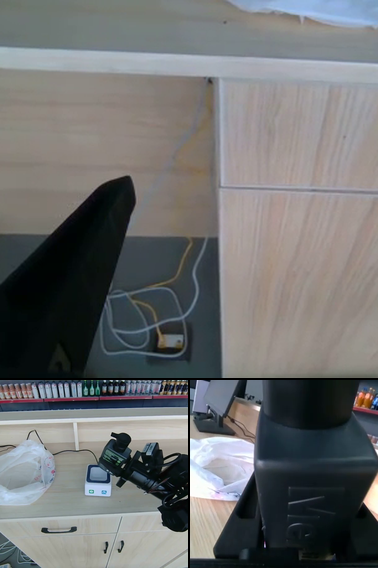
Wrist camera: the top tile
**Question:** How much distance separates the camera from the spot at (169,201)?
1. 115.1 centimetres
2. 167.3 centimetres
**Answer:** 1

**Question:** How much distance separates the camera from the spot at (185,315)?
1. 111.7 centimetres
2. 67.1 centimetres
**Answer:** 1

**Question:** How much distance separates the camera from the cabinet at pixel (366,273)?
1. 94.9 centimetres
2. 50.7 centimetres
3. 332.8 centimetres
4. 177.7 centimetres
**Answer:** 2

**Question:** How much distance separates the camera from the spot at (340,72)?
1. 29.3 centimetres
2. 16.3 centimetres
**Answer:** 1

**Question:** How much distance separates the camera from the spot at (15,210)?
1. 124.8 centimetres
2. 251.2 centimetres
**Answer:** 1

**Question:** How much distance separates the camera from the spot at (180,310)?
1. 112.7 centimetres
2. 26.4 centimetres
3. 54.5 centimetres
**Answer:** 1

